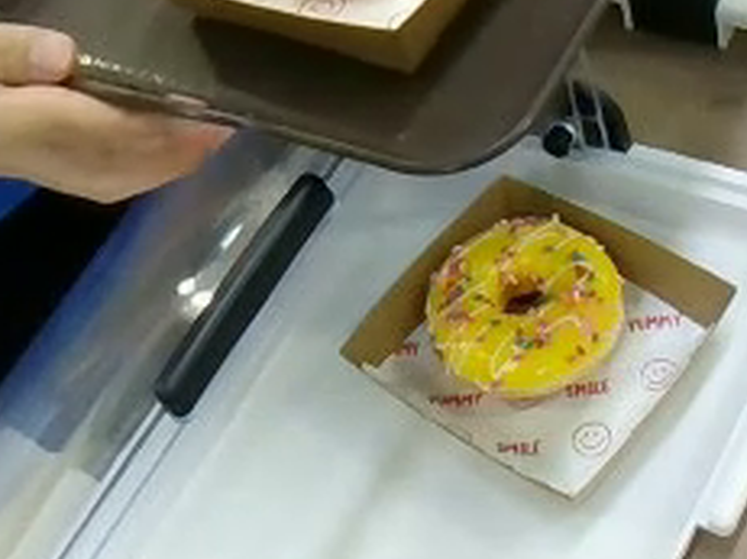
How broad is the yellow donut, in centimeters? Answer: 9.1 cm.
